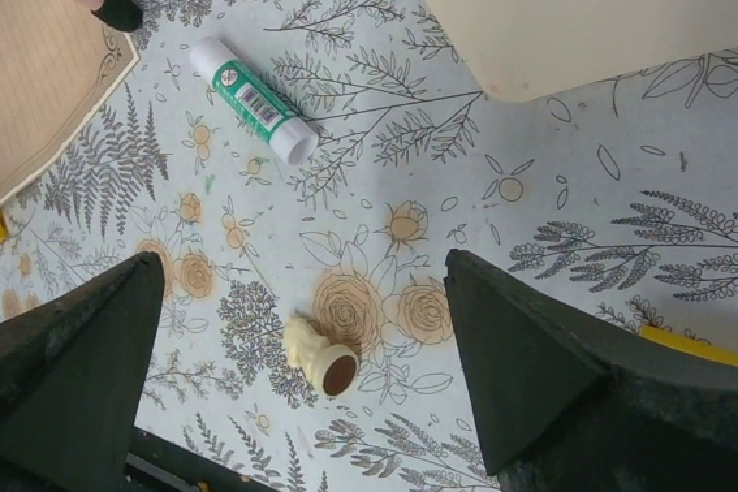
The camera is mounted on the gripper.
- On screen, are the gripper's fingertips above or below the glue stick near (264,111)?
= below
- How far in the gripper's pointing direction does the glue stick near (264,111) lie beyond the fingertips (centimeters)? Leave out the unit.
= 11.6
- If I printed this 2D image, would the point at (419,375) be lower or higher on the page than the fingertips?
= lower
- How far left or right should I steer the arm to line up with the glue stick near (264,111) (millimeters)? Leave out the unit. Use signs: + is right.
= -18
